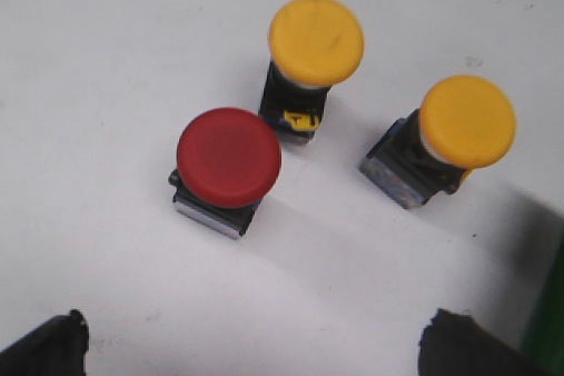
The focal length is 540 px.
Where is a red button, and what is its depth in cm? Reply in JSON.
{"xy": [229, 149], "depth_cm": 19.6}
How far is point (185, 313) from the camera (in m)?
0.255
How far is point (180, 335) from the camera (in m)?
0.253
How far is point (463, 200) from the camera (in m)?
0.284
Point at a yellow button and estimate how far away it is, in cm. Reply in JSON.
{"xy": [316, 39], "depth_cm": 21.0}
